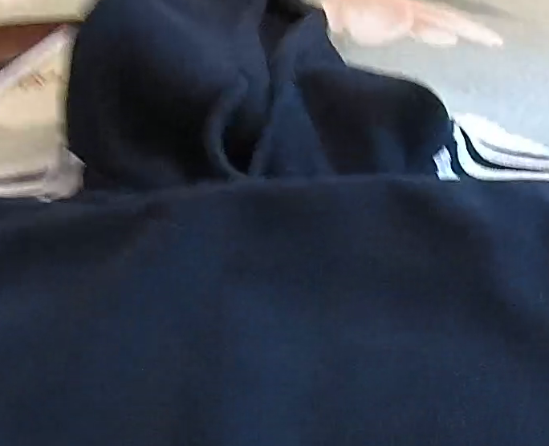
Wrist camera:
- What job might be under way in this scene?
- It looks like a piece of clothing is being laid out or folded.
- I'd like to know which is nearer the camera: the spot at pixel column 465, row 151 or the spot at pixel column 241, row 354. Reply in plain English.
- Closer: the spot at pixel column 241, row 354
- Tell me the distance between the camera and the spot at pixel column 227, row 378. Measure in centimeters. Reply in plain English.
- Somewhere near 21.0 centimetres.
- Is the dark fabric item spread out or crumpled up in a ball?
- It is mostly spread out flat, with its upper part bunched into loose folds.
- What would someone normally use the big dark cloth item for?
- Wearing as clothing
